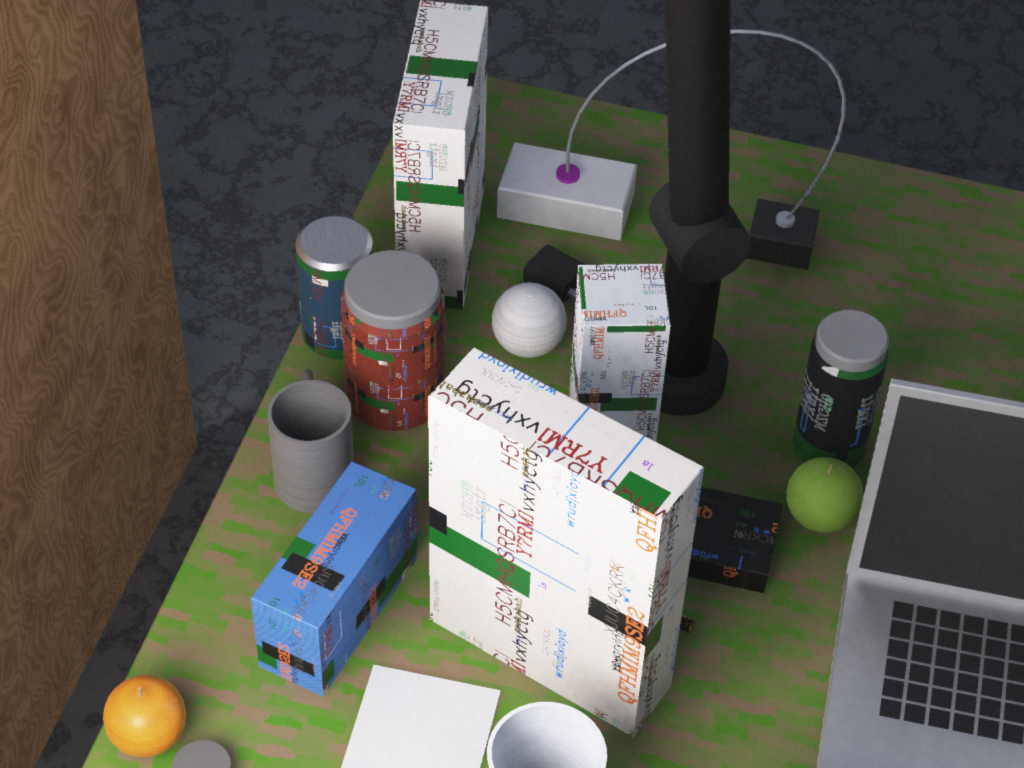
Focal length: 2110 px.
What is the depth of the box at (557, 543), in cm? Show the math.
Real size ≈ 21.2 cm
Endpoints: (429, 477), (682, 608)
Apparent size = √((682 - 429)² + (608 - 477)²) = 285 px
Depth = focal length × real size / apparent size = 2110 × 21.2 / 285 = 157.0 cm
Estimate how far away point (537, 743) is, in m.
1.564
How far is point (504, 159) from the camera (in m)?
2.060
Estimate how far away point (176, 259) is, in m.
3.001
